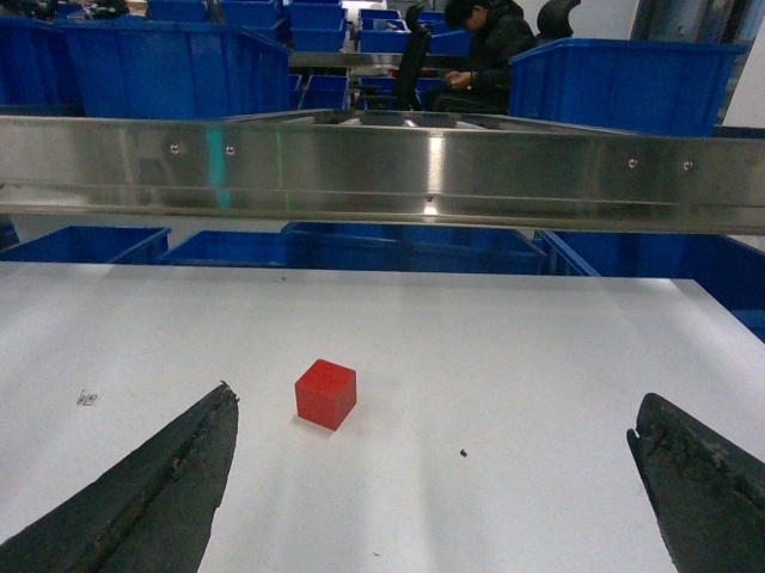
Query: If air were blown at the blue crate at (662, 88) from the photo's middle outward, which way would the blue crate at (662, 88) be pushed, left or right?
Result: right
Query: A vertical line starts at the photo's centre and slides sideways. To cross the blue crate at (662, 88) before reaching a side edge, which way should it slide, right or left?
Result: right
